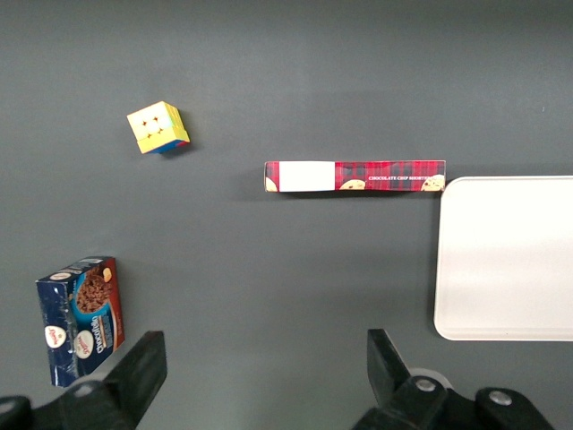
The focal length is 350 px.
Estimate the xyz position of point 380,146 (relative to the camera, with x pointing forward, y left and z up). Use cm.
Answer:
(52.4, -13.7, 11.1)

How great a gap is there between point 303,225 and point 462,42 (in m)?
0.352

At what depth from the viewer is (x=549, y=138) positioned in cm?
51.2

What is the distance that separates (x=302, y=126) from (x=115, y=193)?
0.315 metres

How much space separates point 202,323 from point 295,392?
200 millimetres

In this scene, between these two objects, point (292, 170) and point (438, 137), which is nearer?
point (292, 170)

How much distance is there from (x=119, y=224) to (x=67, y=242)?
9.5cm

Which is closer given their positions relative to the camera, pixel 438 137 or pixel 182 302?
pixel 438 137

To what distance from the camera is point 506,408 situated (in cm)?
8.9

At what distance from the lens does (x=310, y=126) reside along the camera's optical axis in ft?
1.718

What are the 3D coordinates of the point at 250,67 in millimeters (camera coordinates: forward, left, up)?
(514, 58, 226)

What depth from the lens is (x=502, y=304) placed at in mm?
551

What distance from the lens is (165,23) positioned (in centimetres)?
51.0

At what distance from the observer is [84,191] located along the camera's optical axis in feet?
1.817

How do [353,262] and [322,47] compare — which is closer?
[322,47]

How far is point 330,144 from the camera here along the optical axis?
1.728ft

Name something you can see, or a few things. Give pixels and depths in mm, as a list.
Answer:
- dark-blue cookie box [79, 317]: 487 mm
- coloured cube [158, 128]: 479 mm
- tray [506, 260]: 540 mm
- red cookie box [355, 176]: 447 mm

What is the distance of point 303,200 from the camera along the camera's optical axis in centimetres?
54.2
